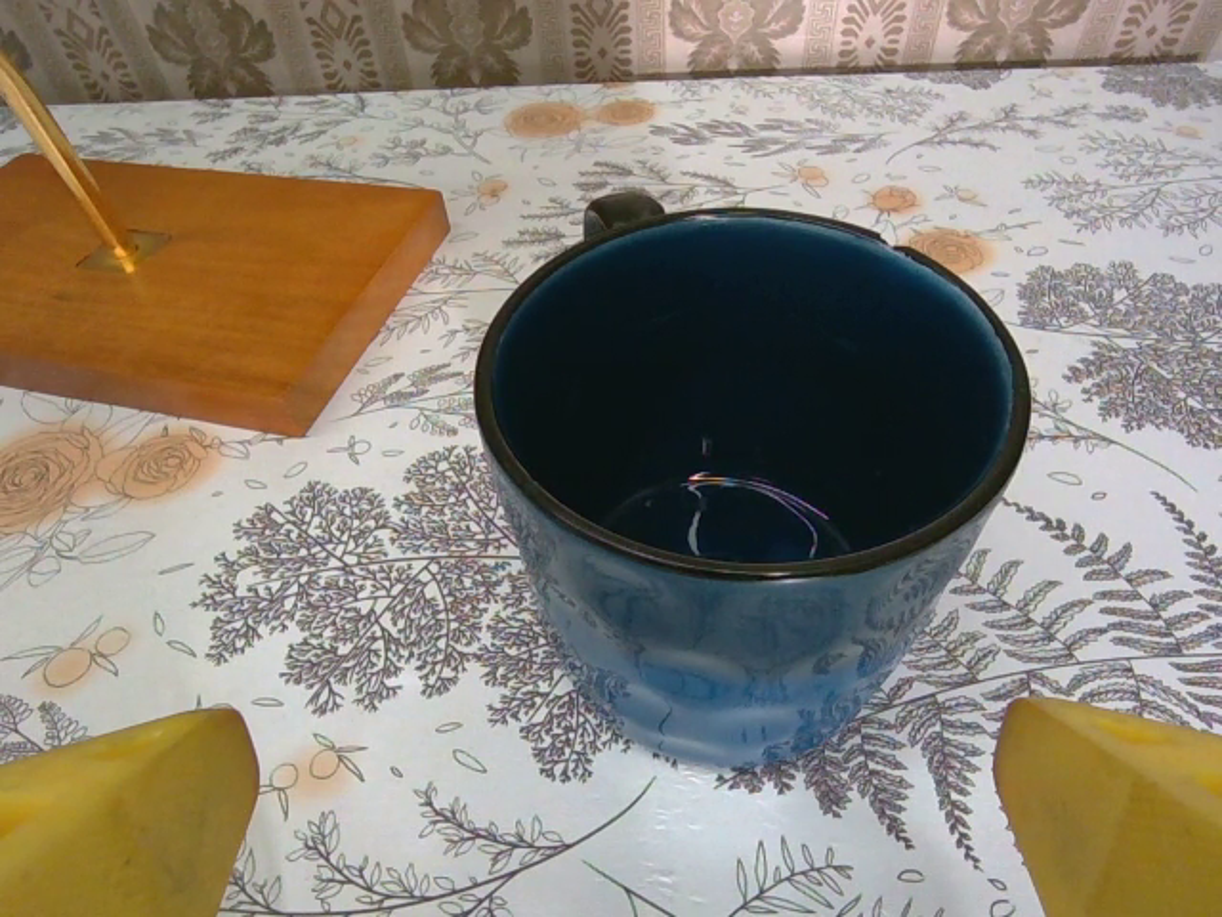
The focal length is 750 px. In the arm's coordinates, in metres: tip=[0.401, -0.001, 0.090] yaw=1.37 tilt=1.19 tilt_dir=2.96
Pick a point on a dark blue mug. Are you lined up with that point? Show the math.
Dark blue mug: pixel (745, 574)
Spot straight below the gripper: (645, 890)
Gap right in the image ≈ 0.016 m
Gap up in the image ≈ 0.017 m
Image right, in the arm's axes = (cos(yaw), sin(yaw)) = (cos(1.37), sin(1.37)) = (0.199, 0.980)
Image up, in the arm's axes = (-sin(yaw), cos(yaw)) = (-0.980, 0.199)
Move = gap right · image right + gap up · image up = 0.016 · (0.199, 0.980) + 0.017 · (-0.980, 0.199) = (-0.013, 0.019) m
Target = tip + move = (0.401, -0.001) + (-0.013, 0.019) = (0.388, 0.018) m
Length of the move = √((-0.013)² + 0.019²) = 0.023 m
Lined up (within 0.02 m)? 0.023 ≥ 0.02, so no
